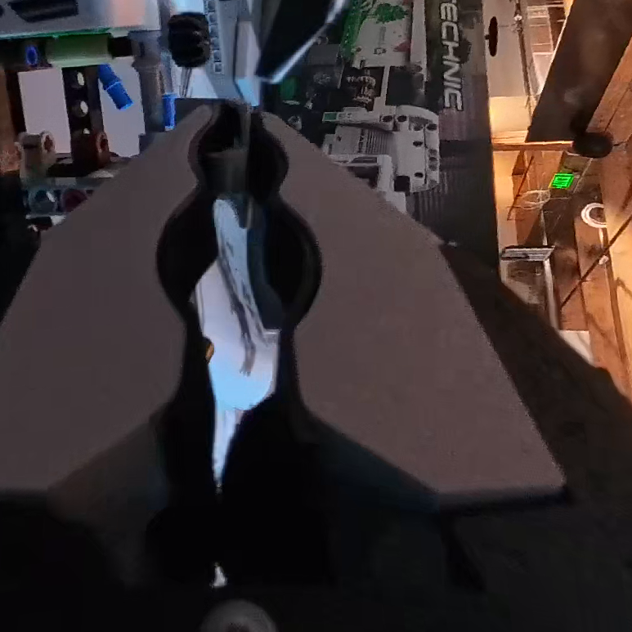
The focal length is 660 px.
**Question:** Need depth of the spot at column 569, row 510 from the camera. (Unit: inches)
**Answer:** 2.8

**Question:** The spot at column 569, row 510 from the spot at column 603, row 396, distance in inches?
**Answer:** 0.6

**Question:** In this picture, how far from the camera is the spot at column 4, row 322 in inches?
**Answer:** 3.2

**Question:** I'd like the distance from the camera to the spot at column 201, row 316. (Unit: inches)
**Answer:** 12.3

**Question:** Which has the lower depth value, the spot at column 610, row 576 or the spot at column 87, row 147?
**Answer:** spot at column 610, row 576

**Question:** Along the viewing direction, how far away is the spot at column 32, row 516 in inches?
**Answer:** 2.5

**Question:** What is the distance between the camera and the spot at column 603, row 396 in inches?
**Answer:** 3.2

